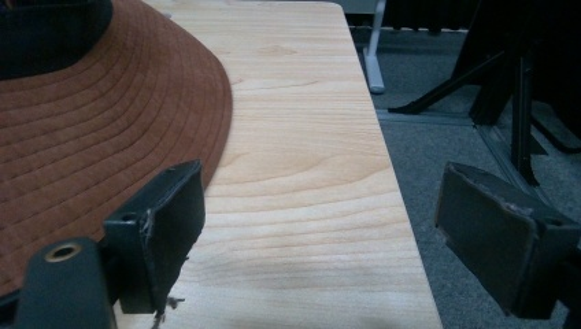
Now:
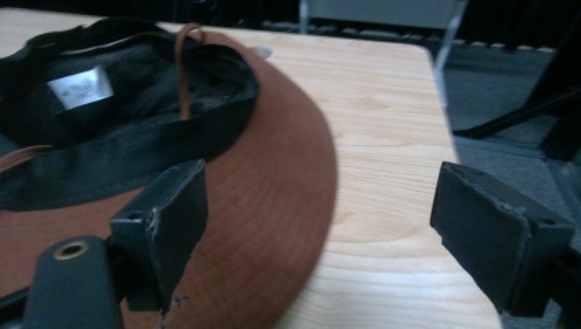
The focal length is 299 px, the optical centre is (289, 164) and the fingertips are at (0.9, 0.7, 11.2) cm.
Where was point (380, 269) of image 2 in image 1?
[274, 207]
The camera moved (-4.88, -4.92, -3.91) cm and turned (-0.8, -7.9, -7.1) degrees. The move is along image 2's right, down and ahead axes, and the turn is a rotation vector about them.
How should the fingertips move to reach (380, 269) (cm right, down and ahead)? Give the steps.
Match in image 1: (274, 207)
Lens distortion: small
Without the rotation = (274, 207) rotated by (0.8, 7.9, 7.1) degrees = (310, 203)
Shift in x = 310 - 380 = -70 px
Pixels from centre = 310 - 289 = 21 px
Depth = (focal length * move right - pixels from centre * move ahead) / shift = (299 * (-4.88) - 21 * (-3.91)) / (-70) = (-1459.12 - (-82.11)) / (-70) = -1377.01 / (-70) = 19.7 cm
Right of the camera = (x - centre x) * depth / focal length = (380 - 289) * 19.7 / 299 = 6.0 cm
Down from the camera = (y - centre y) * depth / focal length = (269 - 164) * 19.7 / 299 = 6.9 cm
Offset = (right, down, depth) - fingertips = (6.0, 6.9, 19.7) - (0.9, 0.7, 11.2) = (5.1, 6.2, 8.5) cm
If I closed now, would that point be between the fingertips? no
